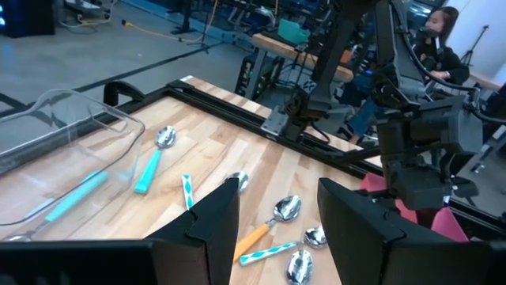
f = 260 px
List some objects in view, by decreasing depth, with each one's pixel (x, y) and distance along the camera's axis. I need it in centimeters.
teal plastic bin: [291, 31], 204.7 cm
wooden workbench: [344, 74], 181.8 cm
wooden workbench: [207, 148], 57.3 cm
metal spoon: [166, 138], 53.4 cm
metal spoon: [287, 209], 47.1 cm
blue white patterned spoon: [186, 184], 45.2 cm
metal spoon: [315, 238], 43.4 cm
clear plastic bin: [66, 160], 42.6 cm
metal spoon: [96, 179], 41.2 cm
metal spoon: [300, 267], 37.6 cm

